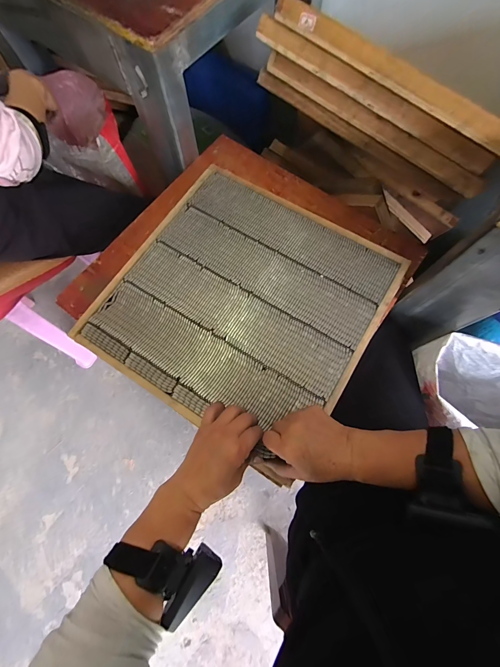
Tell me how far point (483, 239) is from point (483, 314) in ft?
0.477

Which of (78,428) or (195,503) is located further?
(78,428)

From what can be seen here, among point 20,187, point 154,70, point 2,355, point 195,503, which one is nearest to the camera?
point 195,503

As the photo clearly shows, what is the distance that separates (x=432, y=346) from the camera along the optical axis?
52.5 cm

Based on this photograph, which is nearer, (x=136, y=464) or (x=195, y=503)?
(x=195, y=503)

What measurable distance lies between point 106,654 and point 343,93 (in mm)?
726

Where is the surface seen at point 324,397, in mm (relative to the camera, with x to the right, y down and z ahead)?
(107, 93, 419)

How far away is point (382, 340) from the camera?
526 mm

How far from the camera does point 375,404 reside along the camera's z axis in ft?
1.797

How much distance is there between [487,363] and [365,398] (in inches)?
9.09

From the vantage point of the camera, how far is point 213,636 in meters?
0.796

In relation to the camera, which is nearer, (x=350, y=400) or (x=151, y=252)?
(x=151, y=252)

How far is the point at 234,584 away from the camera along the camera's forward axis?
0.839 m

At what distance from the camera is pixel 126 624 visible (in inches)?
9.75

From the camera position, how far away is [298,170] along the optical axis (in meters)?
0.837

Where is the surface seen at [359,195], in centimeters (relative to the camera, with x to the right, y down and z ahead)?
(21.9, -27.4, 57.8)

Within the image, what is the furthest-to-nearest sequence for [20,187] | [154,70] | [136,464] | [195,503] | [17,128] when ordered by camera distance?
[136,464] > [20,187] > [154,70] > [17,128] > [195,503]

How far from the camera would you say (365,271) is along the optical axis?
48.0 centimetres

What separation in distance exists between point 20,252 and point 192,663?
44.11 inches

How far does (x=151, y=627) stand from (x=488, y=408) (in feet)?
2.476

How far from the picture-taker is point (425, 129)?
1.406 feet

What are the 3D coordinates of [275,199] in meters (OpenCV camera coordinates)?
(0.046, -0.242, 0.524)

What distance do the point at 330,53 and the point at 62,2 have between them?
1.383 feet
